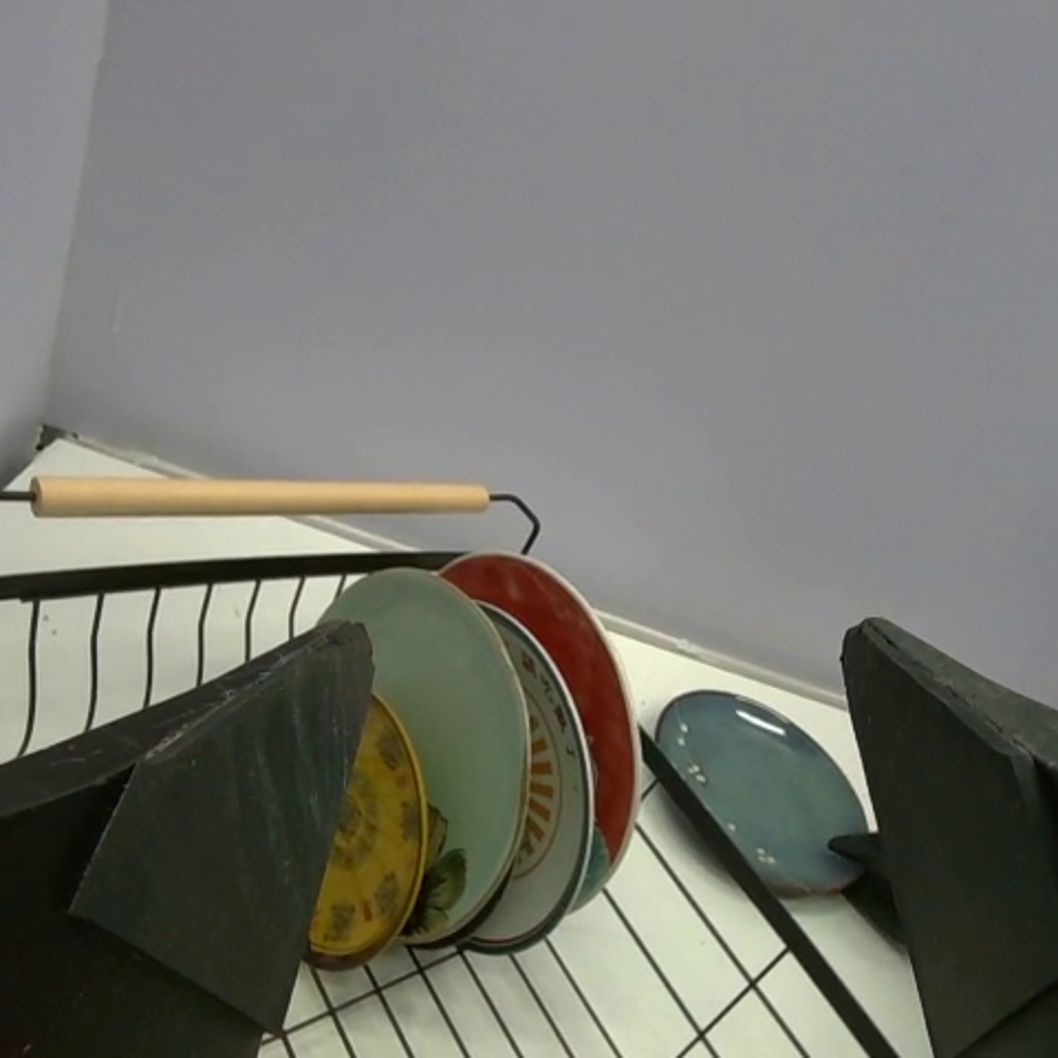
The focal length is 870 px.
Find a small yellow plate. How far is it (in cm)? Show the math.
Position in the image: (373, 834)
Endpoints: (348, 965), (409, 739)
Apparent span = √((409 - 348)² + (965 - 739)²) = 234 px
Real span ≈ 11.9 cm
Distance from the camera = focal length × real span / apparent span = 870 × 11.9 / 234 = 44.2 cm
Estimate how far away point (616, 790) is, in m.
0.442
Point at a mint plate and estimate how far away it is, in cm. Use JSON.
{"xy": [441, 739], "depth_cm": 44.9}
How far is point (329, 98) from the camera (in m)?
0.607
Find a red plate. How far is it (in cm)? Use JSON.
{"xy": [587, 664], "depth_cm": 44.9}
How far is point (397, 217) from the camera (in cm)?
65.6
